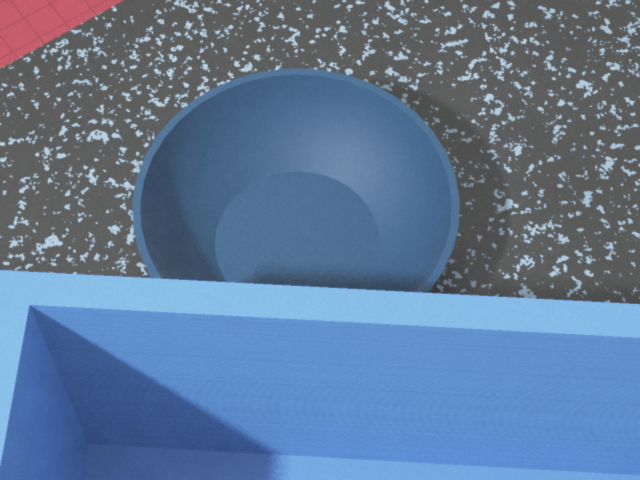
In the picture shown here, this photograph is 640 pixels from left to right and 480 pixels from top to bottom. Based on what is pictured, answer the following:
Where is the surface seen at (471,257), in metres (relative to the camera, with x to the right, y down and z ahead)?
(0.061, 0.007, 0.546)

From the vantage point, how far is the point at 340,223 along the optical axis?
1.800ft

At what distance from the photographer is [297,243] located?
544 millimetres

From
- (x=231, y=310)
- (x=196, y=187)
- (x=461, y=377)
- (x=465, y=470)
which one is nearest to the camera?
(x=231, y=310)

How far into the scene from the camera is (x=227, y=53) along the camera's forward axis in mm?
595

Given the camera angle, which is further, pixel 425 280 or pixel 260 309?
pixel 425 280

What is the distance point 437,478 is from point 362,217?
0.367ft

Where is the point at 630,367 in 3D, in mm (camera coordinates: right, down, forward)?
(95, 39, 416)

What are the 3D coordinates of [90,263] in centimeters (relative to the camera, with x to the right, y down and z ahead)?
(-9.2, 0.9, 54.5)

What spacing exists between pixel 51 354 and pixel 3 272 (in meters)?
0.039

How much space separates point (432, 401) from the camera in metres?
0.449

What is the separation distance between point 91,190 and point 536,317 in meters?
0.229

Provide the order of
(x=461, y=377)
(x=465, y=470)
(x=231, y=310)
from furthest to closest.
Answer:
(x=465, y=470) > (x=461, y=377) > (x=231, y=310)

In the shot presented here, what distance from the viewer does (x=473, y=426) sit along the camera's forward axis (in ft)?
1.531

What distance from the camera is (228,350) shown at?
42.3cm

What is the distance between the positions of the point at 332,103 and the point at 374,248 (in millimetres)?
61

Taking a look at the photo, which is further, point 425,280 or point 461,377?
point 425,280

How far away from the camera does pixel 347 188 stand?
1.826ft

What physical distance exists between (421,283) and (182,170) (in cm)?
10.8

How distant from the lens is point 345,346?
415 mm

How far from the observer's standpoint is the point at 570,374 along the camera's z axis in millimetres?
423

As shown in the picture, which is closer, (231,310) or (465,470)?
(231,310)

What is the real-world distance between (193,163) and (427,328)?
0.577 ft
